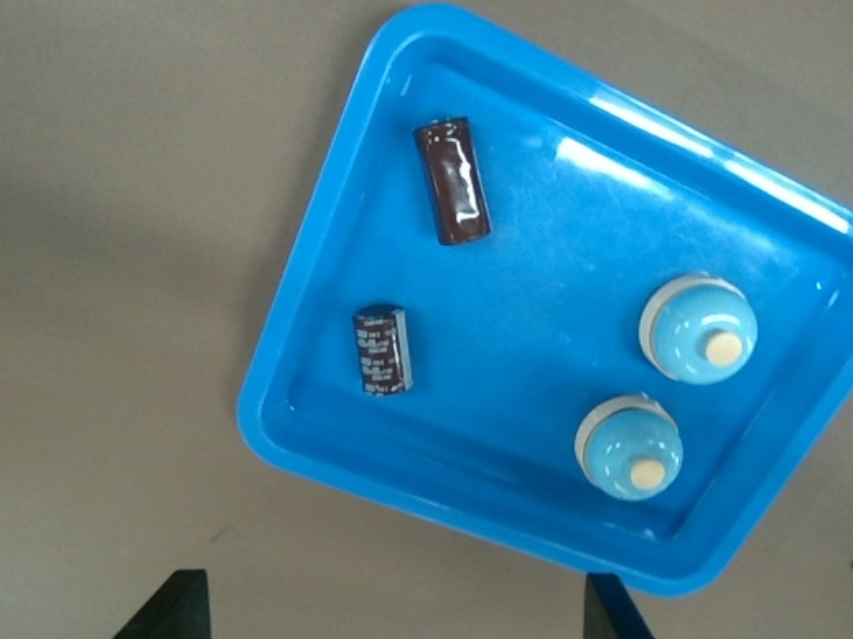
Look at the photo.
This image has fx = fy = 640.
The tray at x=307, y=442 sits 228 mm from the gripper's fingertips.
